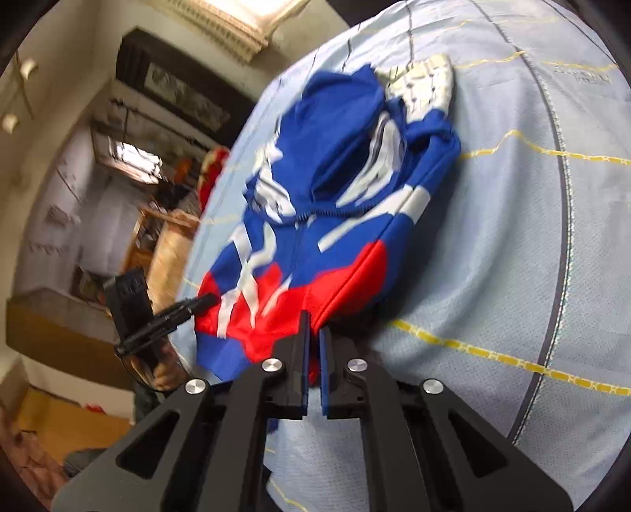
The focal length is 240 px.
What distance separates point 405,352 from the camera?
0.463 feet

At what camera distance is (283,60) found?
122.7 centimetres

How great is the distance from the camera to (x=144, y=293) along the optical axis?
287 millimetres

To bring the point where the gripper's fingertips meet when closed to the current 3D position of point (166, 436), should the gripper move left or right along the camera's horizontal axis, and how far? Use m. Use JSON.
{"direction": "left", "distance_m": 0.046}

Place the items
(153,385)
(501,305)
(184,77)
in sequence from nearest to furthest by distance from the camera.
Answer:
1. (501,305)
2. (153,385)
3. (184,77)

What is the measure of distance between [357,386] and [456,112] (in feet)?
0.802

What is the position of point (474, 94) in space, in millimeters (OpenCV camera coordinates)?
(164, -166, 161)

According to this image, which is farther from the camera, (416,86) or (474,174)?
(416,86)

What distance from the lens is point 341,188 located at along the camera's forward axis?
228 mm

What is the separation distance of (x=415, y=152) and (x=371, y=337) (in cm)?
15.6

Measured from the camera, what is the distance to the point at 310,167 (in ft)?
0.816

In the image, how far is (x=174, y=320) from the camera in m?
0.256

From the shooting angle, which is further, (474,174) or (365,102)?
(365,102)

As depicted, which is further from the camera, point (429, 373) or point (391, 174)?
point (391, 174)

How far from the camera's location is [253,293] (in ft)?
0.818

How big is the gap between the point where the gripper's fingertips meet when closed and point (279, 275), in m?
0.120

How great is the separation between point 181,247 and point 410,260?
0.997m

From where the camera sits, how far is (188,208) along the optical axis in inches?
94.41

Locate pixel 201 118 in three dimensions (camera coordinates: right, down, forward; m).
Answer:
(-0.960, -1.208, 1.677)

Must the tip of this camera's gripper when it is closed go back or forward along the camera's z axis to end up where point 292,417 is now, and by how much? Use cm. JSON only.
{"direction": "back", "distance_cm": 6.1}

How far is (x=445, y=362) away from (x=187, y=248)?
1042mm

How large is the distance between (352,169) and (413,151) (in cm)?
6.2

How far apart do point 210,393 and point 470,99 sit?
295mm

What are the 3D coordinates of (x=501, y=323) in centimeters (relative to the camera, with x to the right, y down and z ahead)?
(11.1, 3.9, 10.7)

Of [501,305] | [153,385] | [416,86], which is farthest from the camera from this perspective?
[153,385]

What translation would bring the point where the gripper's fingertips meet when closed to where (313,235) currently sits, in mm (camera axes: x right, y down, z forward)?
(0, -58, 101)

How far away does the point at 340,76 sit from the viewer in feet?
0.781
